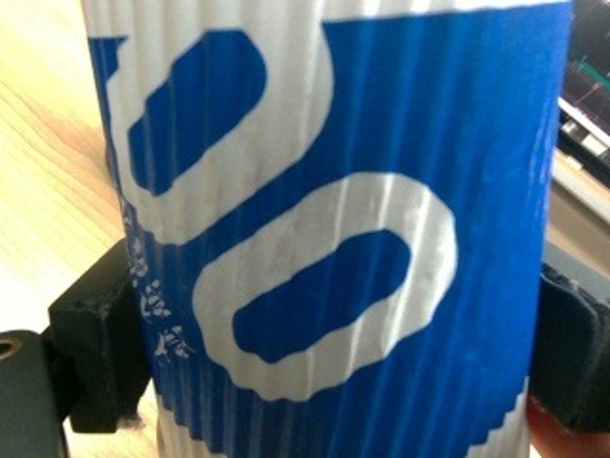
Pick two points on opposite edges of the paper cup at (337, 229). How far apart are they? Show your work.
Physical size: about 5.4 cm
Endpoints: (126, 229), (542, 229)
Size in the image = 542 - 126 = 416 px
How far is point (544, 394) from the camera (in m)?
0.07
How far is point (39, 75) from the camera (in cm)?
25.9
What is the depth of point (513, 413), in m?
0.06
